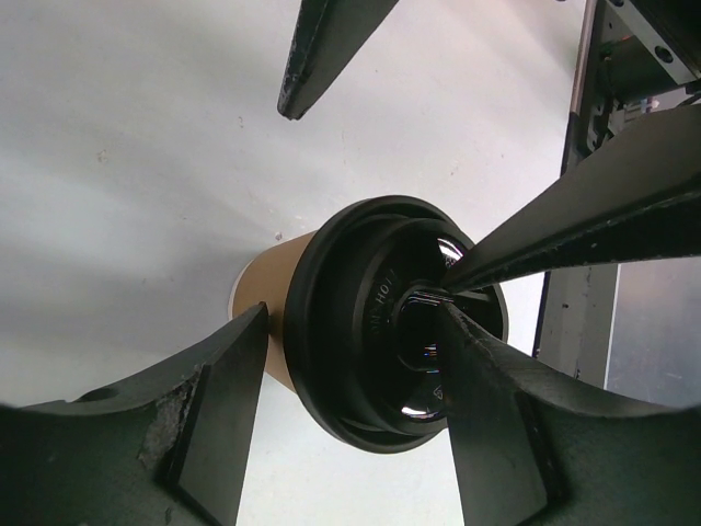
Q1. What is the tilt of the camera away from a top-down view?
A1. approximately 36°

